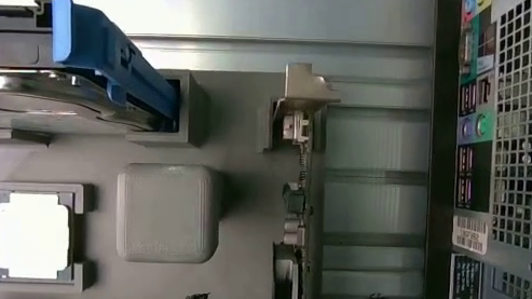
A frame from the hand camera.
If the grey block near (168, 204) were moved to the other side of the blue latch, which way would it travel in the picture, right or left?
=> Left
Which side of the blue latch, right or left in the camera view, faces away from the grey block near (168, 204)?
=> Left
